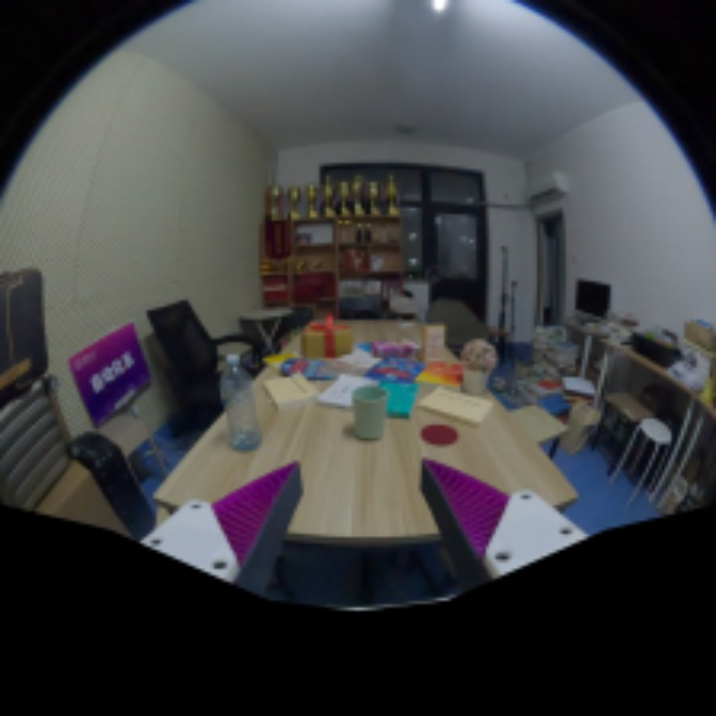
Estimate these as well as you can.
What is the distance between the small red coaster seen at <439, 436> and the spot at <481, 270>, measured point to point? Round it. 12 feet
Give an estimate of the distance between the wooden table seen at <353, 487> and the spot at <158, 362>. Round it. 6 feet
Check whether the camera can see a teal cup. Yes
